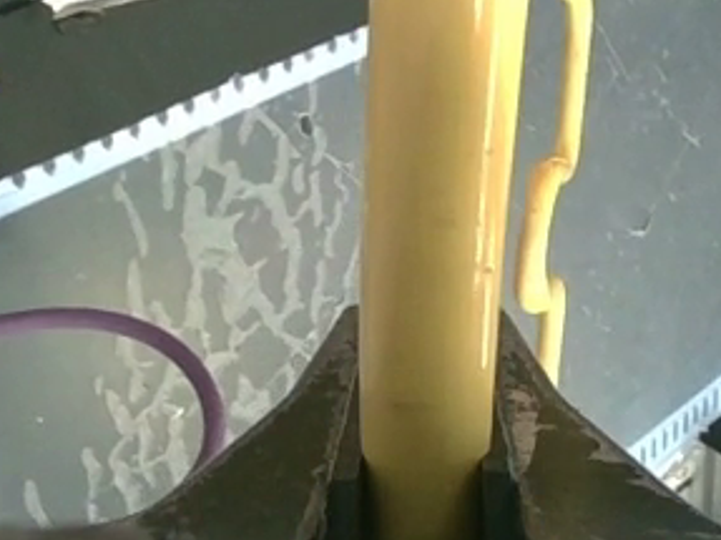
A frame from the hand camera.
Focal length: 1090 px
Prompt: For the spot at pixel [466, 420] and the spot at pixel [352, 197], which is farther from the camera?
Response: the spot at pixel [352, 197]

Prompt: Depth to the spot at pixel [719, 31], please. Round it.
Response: about 58cm

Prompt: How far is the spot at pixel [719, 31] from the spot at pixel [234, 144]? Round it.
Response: about 31cm

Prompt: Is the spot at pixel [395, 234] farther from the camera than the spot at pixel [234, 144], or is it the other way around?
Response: the spot at pixel [234, 144]

